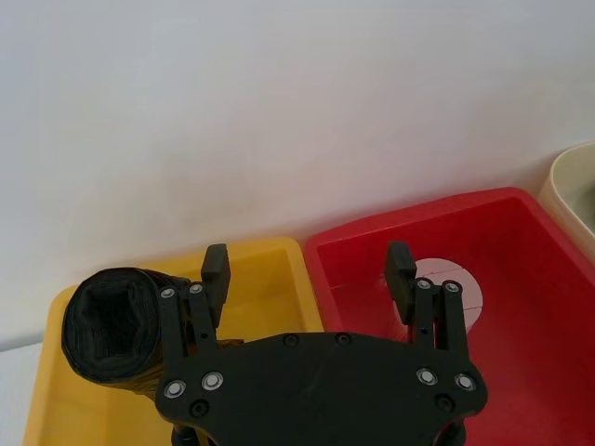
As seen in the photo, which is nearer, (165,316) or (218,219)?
(165,316)

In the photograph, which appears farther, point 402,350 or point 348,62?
point 348,62

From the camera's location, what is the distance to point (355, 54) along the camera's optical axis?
192mm

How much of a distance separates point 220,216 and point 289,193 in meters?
0.049

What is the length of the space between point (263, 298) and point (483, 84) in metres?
0.232

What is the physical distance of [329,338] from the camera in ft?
0.382

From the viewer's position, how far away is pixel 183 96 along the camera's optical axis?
0.581ft

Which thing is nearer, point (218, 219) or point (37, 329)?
point (218, 219)

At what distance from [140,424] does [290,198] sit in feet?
0.656

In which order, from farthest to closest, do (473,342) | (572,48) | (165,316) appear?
(473,342)
(572,48)
(165,316)

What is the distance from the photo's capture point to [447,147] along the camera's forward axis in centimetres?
26.5

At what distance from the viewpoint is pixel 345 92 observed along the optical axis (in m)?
0.206

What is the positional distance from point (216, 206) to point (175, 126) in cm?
6.6

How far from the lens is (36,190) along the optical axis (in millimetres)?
190

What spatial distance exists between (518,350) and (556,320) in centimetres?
4.0

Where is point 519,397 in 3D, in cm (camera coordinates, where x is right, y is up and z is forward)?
(15.7, -12.2, 25.6)

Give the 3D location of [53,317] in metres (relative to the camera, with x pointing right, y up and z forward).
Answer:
(-0.167, -0.064, 0.249)

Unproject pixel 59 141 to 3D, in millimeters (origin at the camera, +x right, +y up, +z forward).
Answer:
(-114, 40, 173)

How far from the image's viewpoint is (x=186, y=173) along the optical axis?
211mm

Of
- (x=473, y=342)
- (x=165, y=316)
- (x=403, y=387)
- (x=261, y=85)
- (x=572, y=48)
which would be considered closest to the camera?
(x=403, y=387)

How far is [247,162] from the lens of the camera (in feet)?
0.714

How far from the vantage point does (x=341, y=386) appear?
3.99 inches

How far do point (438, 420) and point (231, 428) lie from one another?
0.176ft
